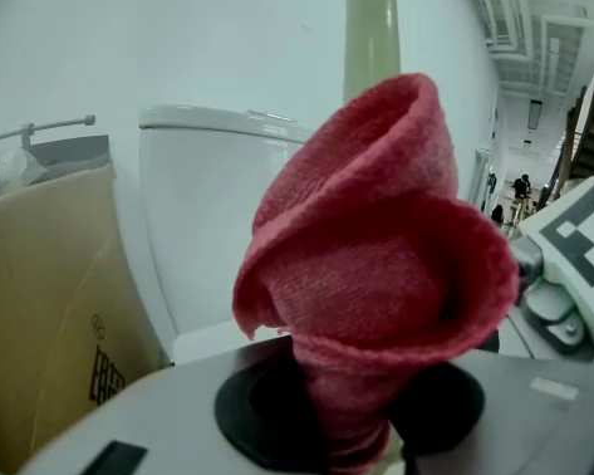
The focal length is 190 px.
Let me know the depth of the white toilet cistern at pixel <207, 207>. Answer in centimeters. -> 25.1
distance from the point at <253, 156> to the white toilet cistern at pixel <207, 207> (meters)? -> 0.092
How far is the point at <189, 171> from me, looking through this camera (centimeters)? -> 22.4
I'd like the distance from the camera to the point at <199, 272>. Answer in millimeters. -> 273
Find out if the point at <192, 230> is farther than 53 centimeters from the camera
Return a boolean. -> False
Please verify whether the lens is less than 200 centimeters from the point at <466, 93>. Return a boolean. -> True
